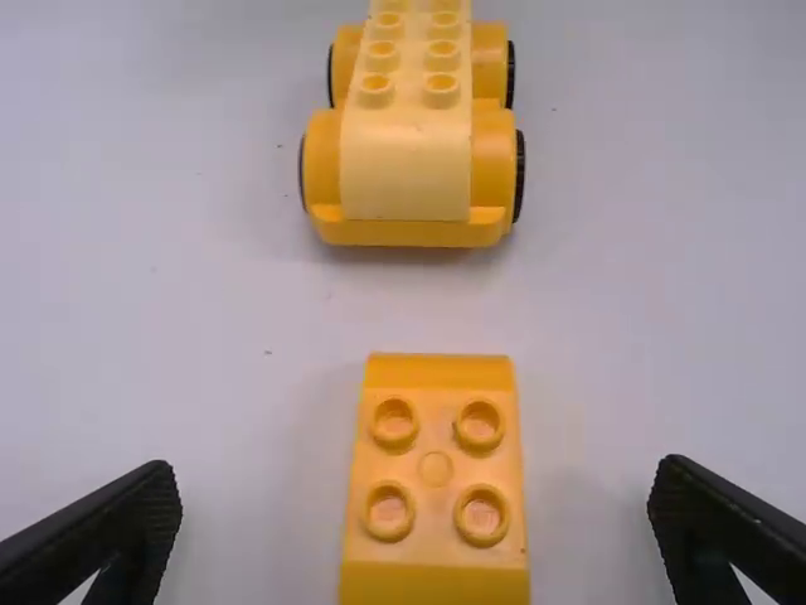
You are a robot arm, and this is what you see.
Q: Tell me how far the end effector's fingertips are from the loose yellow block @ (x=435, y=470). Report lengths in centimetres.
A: approximately 0.8 centimetres
